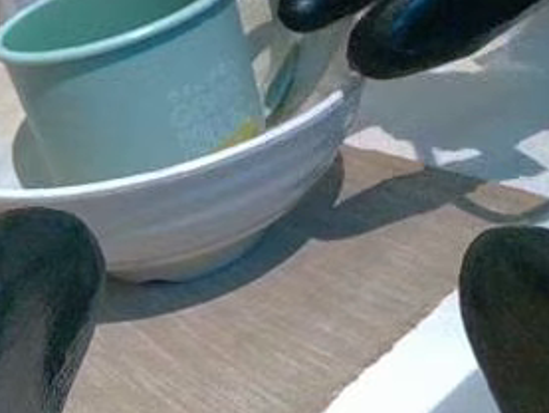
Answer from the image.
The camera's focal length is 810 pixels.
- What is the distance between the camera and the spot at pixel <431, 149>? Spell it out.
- Thirty-three centimetres.
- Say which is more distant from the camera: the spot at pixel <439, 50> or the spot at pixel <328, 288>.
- The spot at pixel <328, 288>.
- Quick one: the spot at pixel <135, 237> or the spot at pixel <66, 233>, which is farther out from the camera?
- The spot at pixel <135, 237>.
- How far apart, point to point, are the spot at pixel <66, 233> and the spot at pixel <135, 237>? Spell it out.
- Thirteen centimetres.
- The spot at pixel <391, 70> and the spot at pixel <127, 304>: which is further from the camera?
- The spot at pixel <127, 304>.
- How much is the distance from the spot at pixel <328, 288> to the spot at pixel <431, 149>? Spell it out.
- Nine centimetres.
